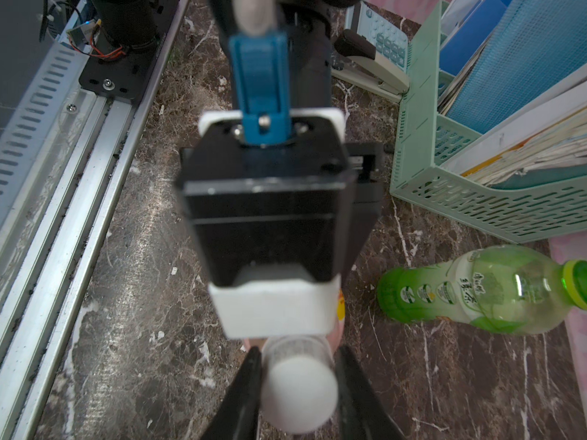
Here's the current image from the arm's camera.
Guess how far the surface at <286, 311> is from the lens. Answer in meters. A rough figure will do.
0.06

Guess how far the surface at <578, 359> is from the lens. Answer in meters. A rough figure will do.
0.40

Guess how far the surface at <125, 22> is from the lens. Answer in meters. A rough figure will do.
0.31

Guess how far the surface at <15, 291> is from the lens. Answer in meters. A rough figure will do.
0.25

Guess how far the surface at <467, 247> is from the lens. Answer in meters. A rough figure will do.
0.40

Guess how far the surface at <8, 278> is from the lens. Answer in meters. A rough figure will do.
0.26

